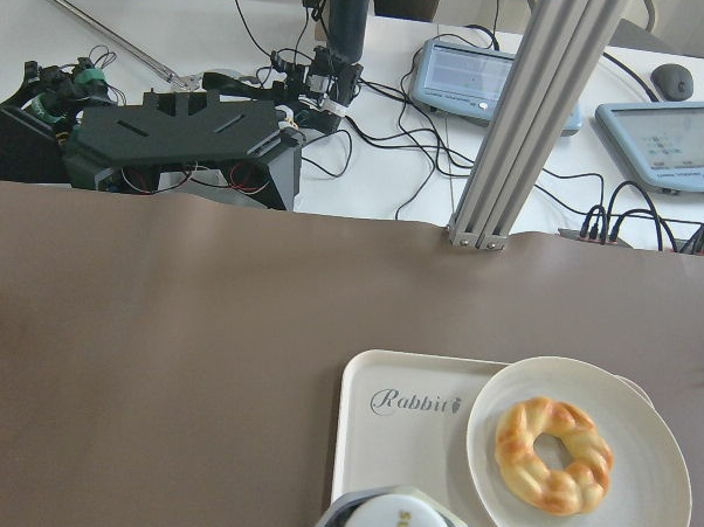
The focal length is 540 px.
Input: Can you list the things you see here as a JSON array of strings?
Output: ["ring-shaped bread", "white plate", "pale tray", "brown table surface", "black robotic equipment", "metal post", "black cables", "light blue devices with screens", "dark computer mouse", "white table"]
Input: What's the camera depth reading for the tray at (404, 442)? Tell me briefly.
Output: Close to 489mm.
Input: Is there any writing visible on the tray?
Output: Yes, there is writing on it.
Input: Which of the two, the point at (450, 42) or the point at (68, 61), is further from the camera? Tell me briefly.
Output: The point at (450, 42) is further.
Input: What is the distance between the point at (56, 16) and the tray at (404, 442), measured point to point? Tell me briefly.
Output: It comes to 1027mm.
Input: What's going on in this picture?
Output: A ring-shaped bread sits on a white plate overlapping a pale tray on a brown surface, with black robotic equipment, cables and light blue devices with screens on a white table behind.
